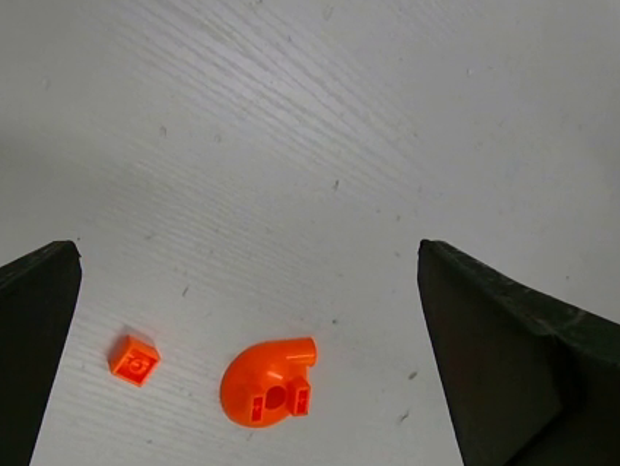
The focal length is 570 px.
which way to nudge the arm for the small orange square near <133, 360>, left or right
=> Hmm, left.
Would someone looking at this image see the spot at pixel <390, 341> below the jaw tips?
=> Yes.
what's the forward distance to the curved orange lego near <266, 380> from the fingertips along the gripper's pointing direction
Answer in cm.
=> The curved orange lego near <266, 380> is 2.0 cm ahead.
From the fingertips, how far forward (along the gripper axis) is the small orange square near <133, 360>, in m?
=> 0.017 m in the pointing direction.
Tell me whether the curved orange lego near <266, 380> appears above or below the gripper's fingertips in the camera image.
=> The curved orange lego near <266, 380> appears below the gripper's fingertips in the camera image.
